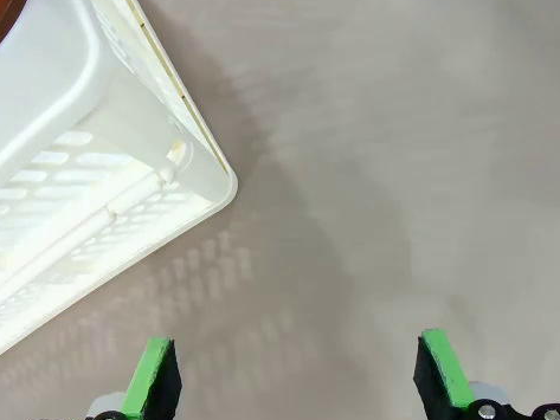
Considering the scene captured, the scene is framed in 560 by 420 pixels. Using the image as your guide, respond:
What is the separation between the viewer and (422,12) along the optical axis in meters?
0.267

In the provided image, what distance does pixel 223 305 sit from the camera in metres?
0.256

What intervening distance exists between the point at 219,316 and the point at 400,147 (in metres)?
0.151

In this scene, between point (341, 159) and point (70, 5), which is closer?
point (70, 5)

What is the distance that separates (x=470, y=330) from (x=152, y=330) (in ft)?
0.647

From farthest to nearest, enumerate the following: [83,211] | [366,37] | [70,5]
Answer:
1. [366,37]
2. [83,211]
3. [70,5]

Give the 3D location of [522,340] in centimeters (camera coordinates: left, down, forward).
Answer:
(-14.7, 7.8, 22.4)

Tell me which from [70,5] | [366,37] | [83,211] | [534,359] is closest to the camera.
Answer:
[70,5]

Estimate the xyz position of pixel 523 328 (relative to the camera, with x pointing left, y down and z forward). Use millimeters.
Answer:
(-148, 71, 225)

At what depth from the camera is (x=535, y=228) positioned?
0.233 metres

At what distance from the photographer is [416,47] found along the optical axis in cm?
26.3

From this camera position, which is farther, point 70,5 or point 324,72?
point 324,72

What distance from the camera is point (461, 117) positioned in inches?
9.89

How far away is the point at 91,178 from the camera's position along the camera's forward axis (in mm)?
152

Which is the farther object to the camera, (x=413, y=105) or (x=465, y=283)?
(x=413, y=105)

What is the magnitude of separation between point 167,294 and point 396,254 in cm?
14.3

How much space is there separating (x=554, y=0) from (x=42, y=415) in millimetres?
500

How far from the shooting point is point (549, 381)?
0.217 m

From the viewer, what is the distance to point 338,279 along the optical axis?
0.813ft

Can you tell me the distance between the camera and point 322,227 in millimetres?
254

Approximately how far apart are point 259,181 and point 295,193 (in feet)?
0.077

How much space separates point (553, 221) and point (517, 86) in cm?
9.2

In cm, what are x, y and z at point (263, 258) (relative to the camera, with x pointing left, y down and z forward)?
(1.0, 2.9, 25.7)
